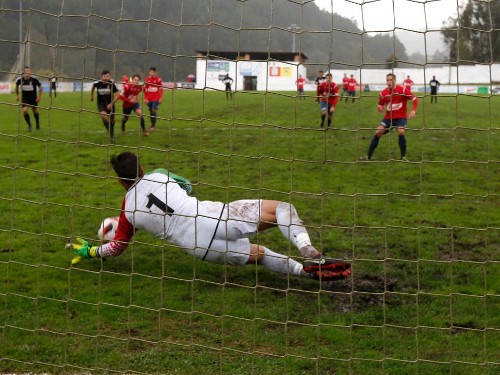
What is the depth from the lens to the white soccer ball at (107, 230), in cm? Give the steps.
Opposite edges: (112, 216), (103, 241)
Physical size across the line of sight ≈ 22.4 cm
Apparent size = √((112 - 103)² + (241 - 216)²) = 27 px
Focal length ≈ 610 px
Depth = focal length · physical size / apparent size = 610 · 22.4 / 27 = 506.1 cm
